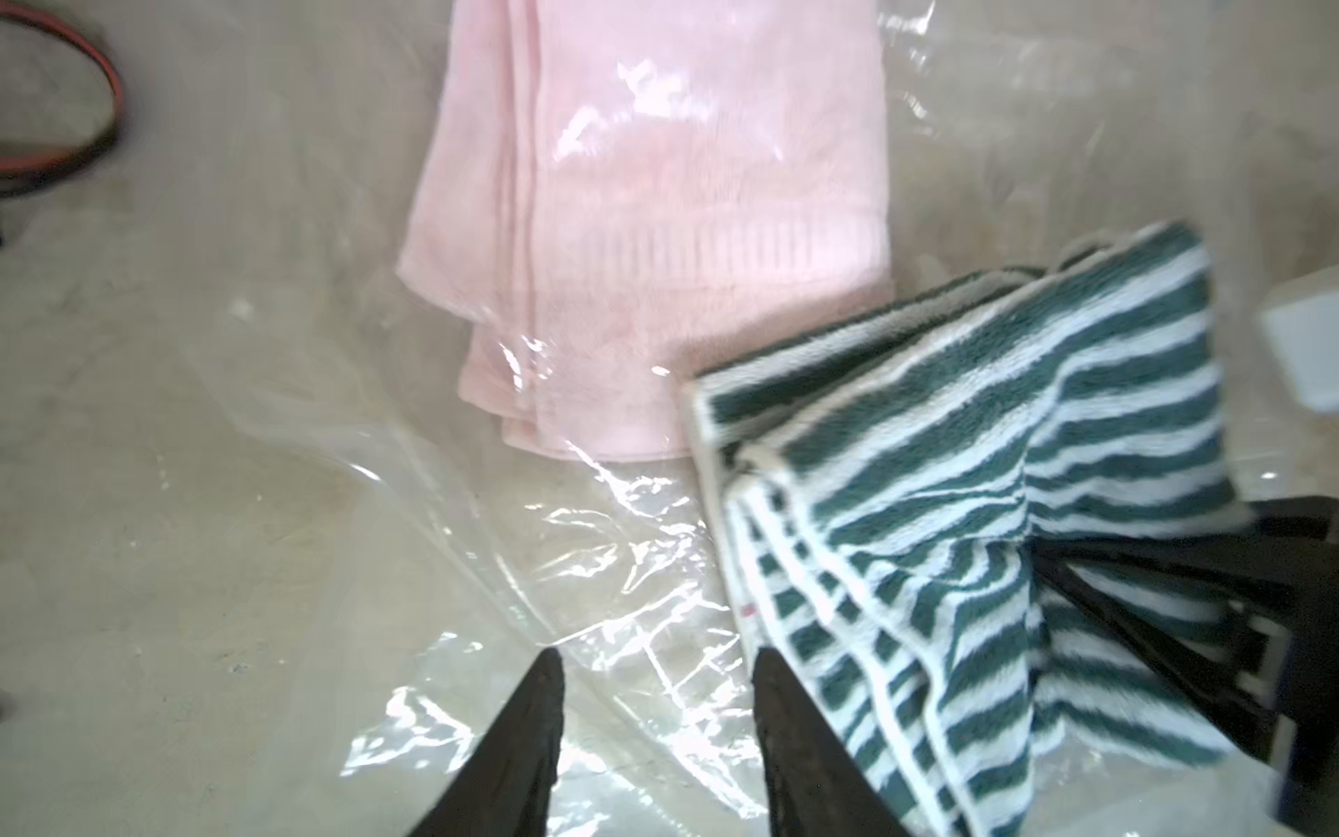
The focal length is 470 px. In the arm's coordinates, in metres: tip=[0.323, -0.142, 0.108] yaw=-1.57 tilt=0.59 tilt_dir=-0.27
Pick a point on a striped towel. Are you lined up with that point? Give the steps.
Striped towel: at (997, 413)
Spot straight below the gripper: (624, 567)
Error right in the picture ~ 0.112 m
Error up in the picture ~ 0.054 m
Picture right, in the arm's axes = (cos(yaw), sin(yaw)) = (cos(-1.57), sin(-1.57)) = (0.001, -1.000)
Picture up, in the arm's axes = (-sin(yaw), cos(yaw)) = (1.000, 0.001)
Move = error right * picture right + error up * picture up = 0.112 * (0.001, -1.000) + 0.054 * (1.000, 0.001) = (0.054, -0.112) m
New position = tip + move = (0.323, -0.142) + (0.054, -0.112) = (0.377, -0.254) m
Distance to move = sqrt(0.054**2 + (-0.112)**2) = 0.124 m
Lined up (within 0.02 m)? 0.124 >= 0.02, so no
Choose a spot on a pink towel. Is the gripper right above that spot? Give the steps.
Pink towel: at (648, 222)
Spot straight below the gripper: (624, 567)
Error right in the picture ~ 0.003 m
Error up in the picture ~ 0.113 m
Picture right, in the arm's axes = (cos(yaw), sin(yaw)) = (cos(-1.57), sin(-1.57)) = (0.001, -1.000)
Picture up, in the arm's axes = (-sin(yaw), cos(yaw)) = (1.000, 0.001)
Move = error right * picture right + error up * picture up = 0.003 * (0.001, -1.000) + 0.113 * (1.000, 0.001) = (0.113, -0.003) m
New position = tip + move = (0.323, -0.142) + (0.113, -0.003) = (0.436, -0.145) m
Distance to move = sqrt(0.113**2 + (-0.003)**2) = 0.113 m
Lined up (within 0.02 m)? 0.113 >= 0.02, so no
